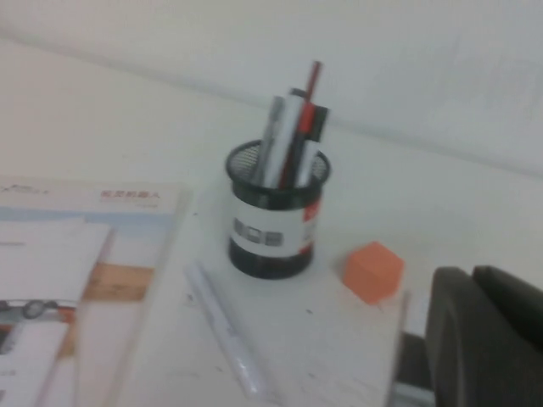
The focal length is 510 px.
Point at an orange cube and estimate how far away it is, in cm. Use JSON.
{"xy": [374, 270], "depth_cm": 43.9}
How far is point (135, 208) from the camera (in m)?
0.562
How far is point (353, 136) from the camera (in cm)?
73.2
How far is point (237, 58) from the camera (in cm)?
77.1
